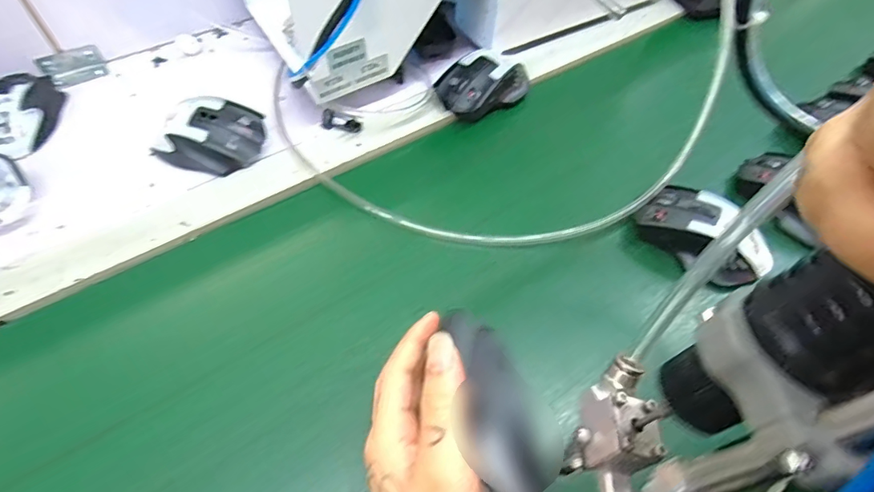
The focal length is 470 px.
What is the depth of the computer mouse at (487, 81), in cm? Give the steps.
Endpoints: (442, 104), (523, 64)
Physical span ≈ 9.7 cm
Apparent span = √((523 − 442)² + (104 − 64)²) = 90 px
Depth = focal length × physical span / apparent span = 470 × 9.7 / 90 = 50.7 cm
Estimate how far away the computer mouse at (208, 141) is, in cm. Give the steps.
Endpoints: (155, 138), (266, 138)
Physical span ≈ 10.6 cm
Apparent span = 266 − 155 = 111 px
Depth = focal length × physical span / apparent span = 470 × 10.6 / 111 = 44.9 cm
